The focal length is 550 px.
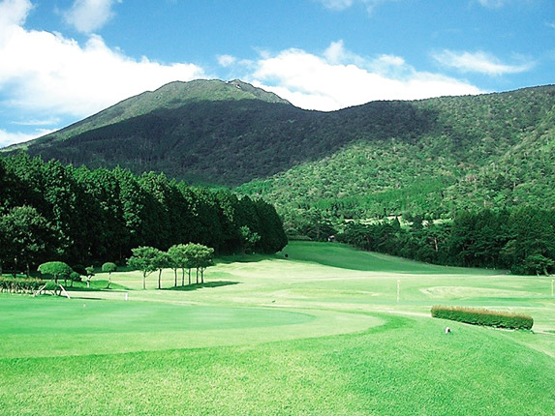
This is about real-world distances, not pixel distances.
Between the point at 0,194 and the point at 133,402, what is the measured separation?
215 feet

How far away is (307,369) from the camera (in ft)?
44.9

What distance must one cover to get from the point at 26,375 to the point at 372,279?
65.3 m

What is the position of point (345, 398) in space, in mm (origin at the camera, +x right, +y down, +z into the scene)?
(1560, 4384, 12796)

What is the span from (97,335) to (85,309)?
1145 centimetres

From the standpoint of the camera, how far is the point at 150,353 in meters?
13.0

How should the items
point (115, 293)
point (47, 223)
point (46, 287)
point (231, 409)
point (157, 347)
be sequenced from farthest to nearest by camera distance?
point (47, 223)
point (115, 293)
point (46, 287)
point (157, 347)
point (231, 409)

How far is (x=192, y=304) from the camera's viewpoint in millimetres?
35342

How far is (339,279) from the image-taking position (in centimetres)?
7448

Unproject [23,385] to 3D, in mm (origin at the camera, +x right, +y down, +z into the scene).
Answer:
(-5039, 3530, 10916)

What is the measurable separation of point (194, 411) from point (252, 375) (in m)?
1.99

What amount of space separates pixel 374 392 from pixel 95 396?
6.46 m

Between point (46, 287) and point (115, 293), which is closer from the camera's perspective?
point (46, 287)

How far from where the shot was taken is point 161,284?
225 ft

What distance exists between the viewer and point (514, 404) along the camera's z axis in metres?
15.0

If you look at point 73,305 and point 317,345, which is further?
point 73,305

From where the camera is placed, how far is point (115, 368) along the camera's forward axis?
39.4 feet

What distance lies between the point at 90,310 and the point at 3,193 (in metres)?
50.6

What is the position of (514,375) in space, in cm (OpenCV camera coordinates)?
(735, 521, 1731)

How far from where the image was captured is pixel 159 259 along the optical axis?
6348 centimetres

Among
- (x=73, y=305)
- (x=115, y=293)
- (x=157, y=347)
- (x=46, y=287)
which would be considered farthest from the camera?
(x=115, y=293)

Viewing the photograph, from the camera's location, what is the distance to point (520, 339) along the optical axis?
96.9 ft
